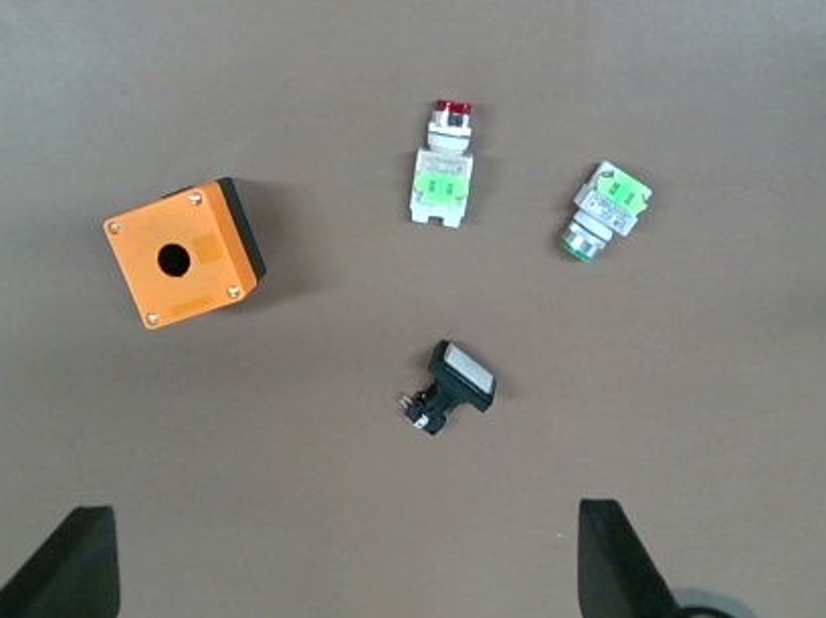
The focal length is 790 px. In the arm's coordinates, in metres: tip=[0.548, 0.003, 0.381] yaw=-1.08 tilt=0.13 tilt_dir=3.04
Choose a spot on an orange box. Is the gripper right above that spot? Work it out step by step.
Orange box: pixel (186, 251)
Going straight down, the gripper lands at: (426, 211)
Gap right in the picture ≈ -0.155 m
Gap up in the picture ≈ -0.020 m
Picture right, in the arm's axes = (cos(yaw), sin(yaw)) = (cos(-1.08), sin(-1.08)) = (0.471, -0.882)
Picture up, in the arm's axes = (-sin(yaw), cos(yaw)) = (0.882, 0.471)
Move = gap right * picture right + gap up * picture up = -0.155 * (0.471, -0.882) + (-0.020) * (0.882, 0.471) = (-0.091, 0.127) m
Target = tip + move = (0.548, 0.003) + (-0.091, 0.127) = (0.457, 0.130) m
Length of the move = sqrt((-0.091)^2 + 0.127^2) = 0.156 m
Lined up (within 0.02 m)? 0.156 >= 0.02, so no
